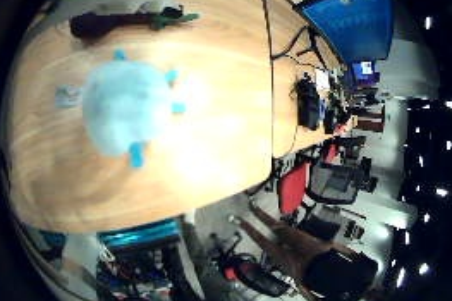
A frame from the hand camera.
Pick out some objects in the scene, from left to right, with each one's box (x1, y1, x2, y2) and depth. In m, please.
- red chair: [277, 162, 309, 215], 0.976 m
- black bag: [294, 74, 320, 131], 0.456 m
- black office chair: [297, 213, 340, 241], 1.579 m
- red chair: [323, 141, 339, 163], 1.584 m

